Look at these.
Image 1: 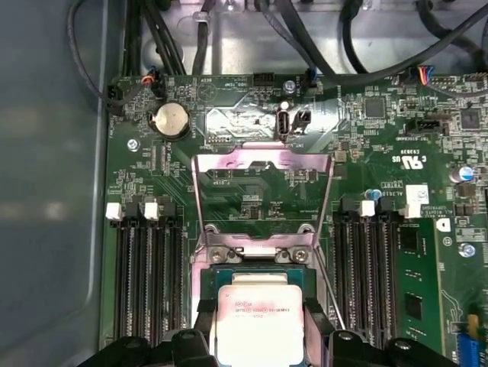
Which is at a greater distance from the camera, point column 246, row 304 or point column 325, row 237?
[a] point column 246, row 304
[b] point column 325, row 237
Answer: b
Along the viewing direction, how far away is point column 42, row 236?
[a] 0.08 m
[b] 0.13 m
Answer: b
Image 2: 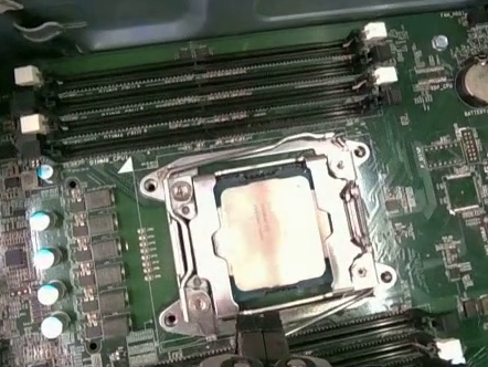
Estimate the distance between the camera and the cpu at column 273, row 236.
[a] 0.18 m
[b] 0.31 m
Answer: a
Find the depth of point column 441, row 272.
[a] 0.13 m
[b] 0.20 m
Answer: b
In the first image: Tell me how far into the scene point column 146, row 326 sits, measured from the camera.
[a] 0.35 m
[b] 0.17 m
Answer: b
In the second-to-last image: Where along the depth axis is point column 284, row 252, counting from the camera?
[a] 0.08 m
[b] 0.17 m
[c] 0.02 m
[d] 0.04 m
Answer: b
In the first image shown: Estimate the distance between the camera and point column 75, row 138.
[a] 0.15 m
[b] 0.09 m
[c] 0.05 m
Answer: a
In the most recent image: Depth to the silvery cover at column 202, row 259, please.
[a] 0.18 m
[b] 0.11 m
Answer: a
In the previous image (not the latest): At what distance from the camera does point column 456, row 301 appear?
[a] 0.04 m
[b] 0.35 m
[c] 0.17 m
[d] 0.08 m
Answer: c
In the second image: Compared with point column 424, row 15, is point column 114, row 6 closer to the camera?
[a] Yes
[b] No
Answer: a
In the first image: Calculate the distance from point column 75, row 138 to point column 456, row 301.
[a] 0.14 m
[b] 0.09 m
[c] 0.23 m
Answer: c
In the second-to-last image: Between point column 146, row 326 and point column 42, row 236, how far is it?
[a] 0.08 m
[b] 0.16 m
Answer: a
